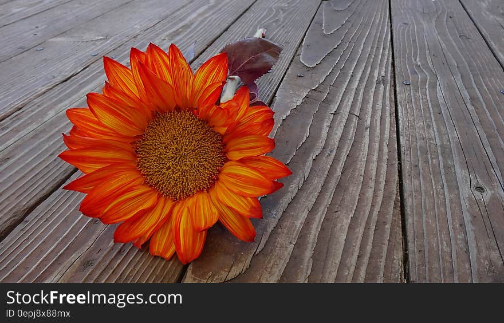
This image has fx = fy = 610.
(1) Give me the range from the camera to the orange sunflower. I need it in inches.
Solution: It's 20.3 inches away.
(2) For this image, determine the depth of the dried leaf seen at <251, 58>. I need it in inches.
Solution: Somewhere near 24.5 inches.
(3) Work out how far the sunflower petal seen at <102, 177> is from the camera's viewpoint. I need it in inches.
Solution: Somewhere near 19.7 inches.
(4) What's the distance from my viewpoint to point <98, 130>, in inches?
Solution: Depth: 20.1 inches.
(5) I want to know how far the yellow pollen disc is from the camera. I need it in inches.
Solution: Somewhere near 20.2 inches.
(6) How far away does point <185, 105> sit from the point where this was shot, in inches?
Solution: I'd say 20.7 inches.
